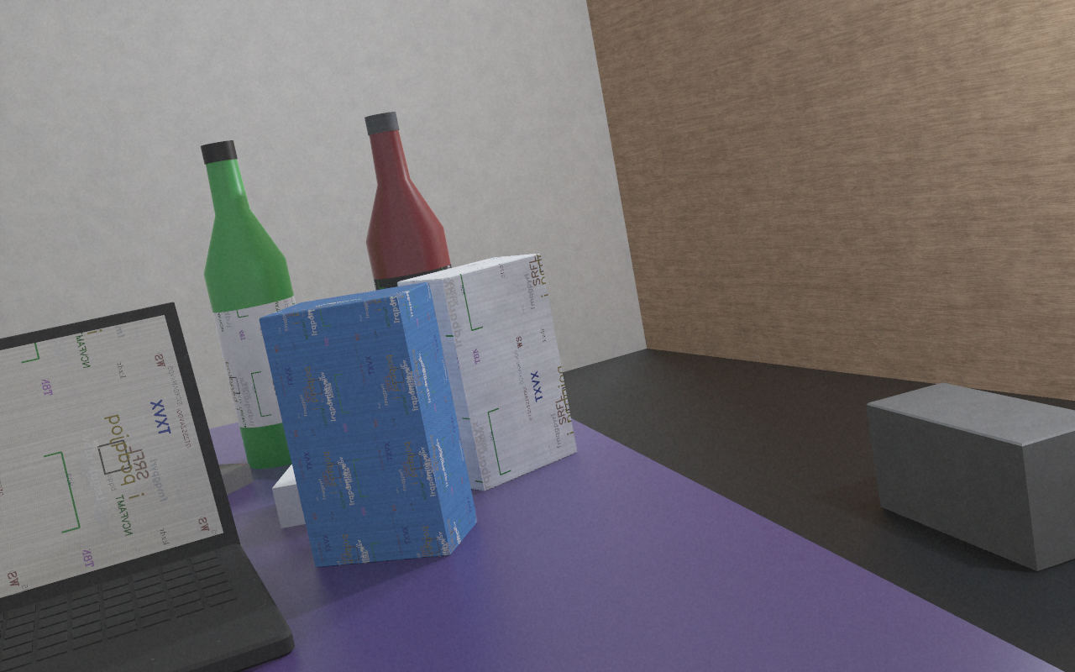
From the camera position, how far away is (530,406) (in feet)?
2.79

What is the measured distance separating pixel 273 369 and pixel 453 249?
13.487 feet

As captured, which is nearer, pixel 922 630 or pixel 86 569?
pixel 922 630

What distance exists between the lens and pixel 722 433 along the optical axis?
140.28 inches

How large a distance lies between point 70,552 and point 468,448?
0.28 metres

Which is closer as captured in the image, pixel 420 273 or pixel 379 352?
pixel 379 352

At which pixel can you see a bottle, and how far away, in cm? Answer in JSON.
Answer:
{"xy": [239, 302], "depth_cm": 100.5}

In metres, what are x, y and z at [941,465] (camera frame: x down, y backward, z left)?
(0.278, -2.380, -0.868)

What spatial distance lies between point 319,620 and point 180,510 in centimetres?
18.6

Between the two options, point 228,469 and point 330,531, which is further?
point 228,469

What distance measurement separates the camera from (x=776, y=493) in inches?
114.03

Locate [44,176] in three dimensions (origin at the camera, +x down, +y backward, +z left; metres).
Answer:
(-0.582, -4.053, 1.800)

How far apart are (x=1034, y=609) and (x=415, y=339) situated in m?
1.72

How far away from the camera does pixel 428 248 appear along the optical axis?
3.409ft

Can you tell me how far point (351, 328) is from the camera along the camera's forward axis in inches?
26.91

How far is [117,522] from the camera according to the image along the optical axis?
0.75m

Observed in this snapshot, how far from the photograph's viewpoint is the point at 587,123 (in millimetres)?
5050

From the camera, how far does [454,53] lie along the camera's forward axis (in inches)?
186.69
